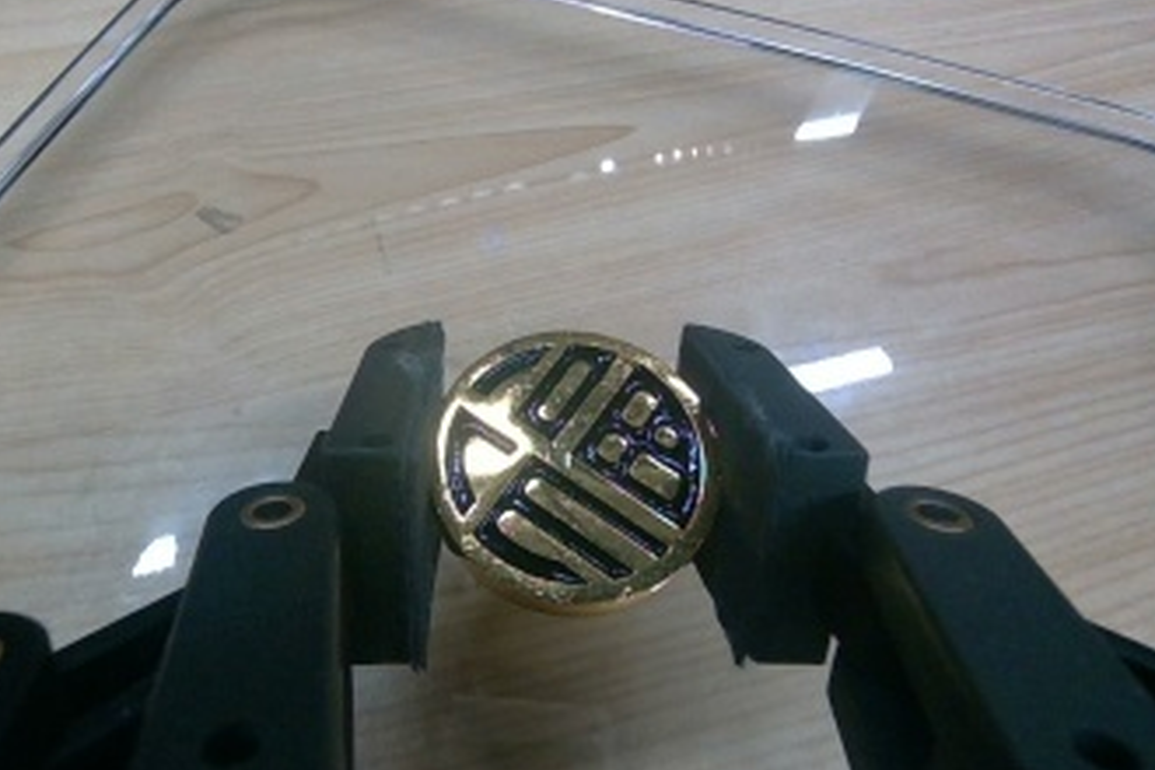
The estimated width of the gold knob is 2.9 centimetres.
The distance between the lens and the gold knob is 8.0 centimetres.
